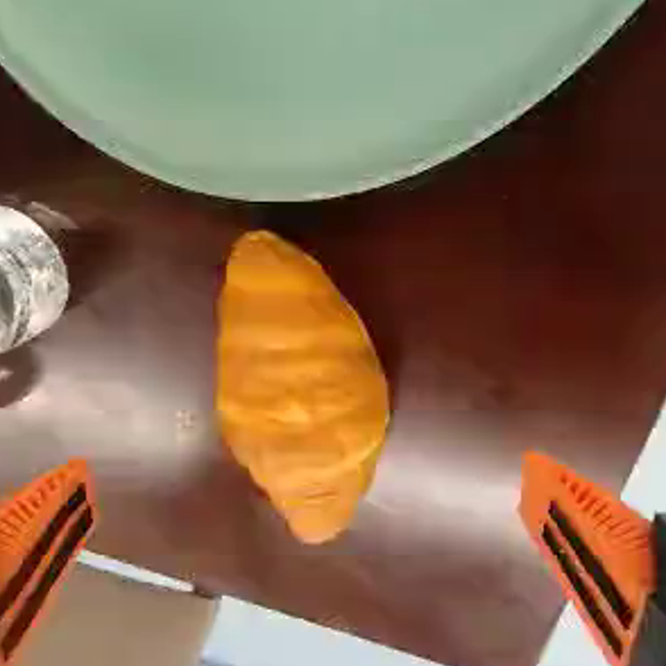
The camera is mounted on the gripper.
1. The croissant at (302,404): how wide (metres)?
A grasp on the croissant at (302,404) requires a jaw opening of about 0.064 m.
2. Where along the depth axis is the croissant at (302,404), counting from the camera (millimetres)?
The croissant at (302,404) appears at a camera distance of 194 mm.
